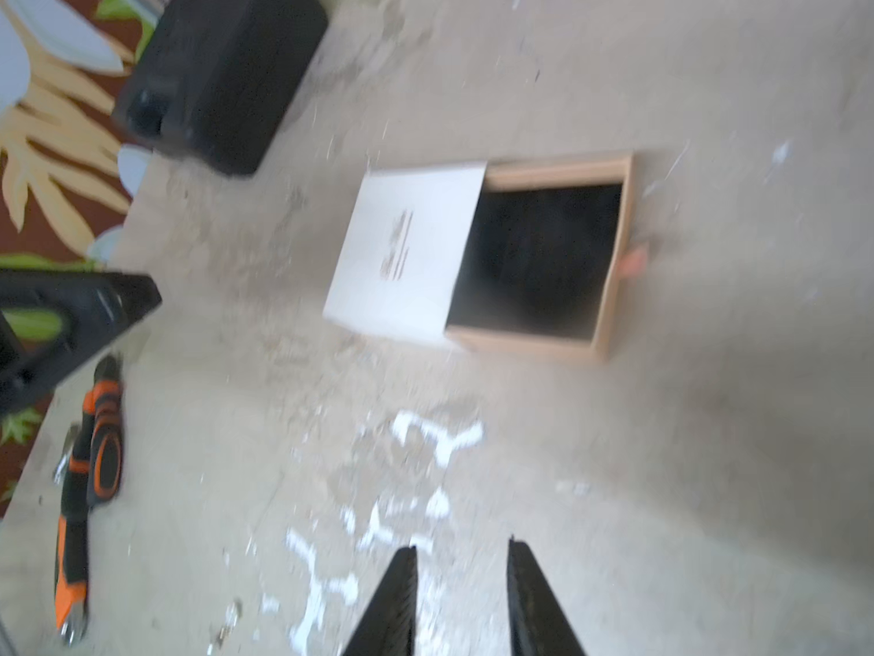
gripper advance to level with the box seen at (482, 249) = 15.4 centimeters
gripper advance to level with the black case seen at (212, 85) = 33.9 centimeters
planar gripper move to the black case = left by 22.1 centimeters, up by 12.6 centimeters
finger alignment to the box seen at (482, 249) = right by 1.1 centimeters, up by 3.6 centimeters
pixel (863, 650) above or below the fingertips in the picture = below
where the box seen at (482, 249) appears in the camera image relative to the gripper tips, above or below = above
